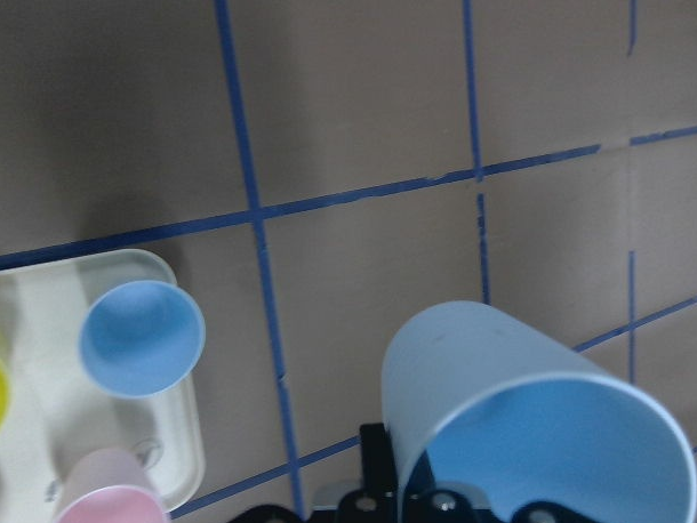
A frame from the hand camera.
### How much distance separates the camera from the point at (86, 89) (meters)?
~0.381 meters

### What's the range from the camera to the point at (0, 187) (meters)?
~0.365 meters

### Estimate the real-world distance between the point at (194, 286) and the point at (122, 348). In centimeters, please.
~8.5 centimeters

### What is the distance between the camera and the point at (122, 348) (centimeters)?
~36.7 centimeters

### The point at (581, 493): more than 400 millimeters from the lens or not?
no

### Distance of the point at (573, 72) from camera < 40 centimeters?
no

